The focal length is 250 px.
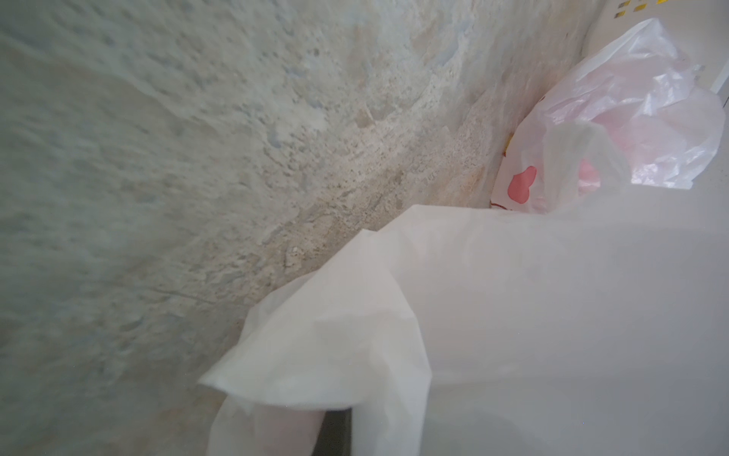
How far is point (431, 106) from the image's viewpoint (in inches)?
4.74

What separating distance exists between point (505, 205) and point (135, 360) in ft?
0.78

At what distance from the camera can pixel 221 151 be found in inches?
2.58

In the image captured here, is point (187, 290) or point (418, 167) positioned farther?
point (418, 167)

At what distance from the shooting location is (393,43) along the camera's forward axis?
0.302 feet

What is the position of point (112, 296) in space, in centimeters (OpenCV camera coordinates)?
(-5.7, 1.3, 5.9)

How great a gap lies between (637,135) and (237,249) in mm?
250

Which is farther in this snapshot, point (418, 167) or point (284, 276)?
point (418, 167)

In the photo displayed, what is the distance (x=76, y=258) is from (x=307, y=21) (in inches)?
3.00

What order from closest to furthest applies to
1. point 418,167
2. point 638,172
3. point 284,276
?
point 284,276 → point 418,167 → point 638,172

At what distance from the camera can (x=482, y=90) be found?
0.486 ft

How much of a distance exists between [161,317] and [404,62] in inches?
4.46

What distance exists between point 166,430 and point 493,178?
23.5cm

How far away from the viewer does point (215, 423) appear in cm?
9.1

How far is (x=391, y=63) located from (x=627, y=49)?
0.18 meters

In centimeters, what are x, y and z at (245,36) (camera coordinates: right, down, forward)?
(-2.7, -4.5, 6.1)

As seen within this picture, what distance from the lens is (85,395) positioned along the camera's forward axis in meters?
0.06

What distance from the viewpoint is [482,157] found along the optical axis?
0.581 feet

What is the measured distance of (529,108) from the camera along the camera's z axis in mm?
213

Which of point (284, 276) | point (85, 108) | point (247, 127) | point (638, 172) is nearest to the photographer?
point (85, 108)

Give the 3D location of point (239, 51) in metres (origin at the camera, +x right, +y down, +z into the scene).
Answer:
(-0.028, -0.042, 0.061)

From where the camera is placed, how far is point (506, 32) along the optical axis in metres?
0.14

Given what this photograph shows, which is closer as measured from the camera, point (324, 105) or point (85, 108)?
point (85, 108)
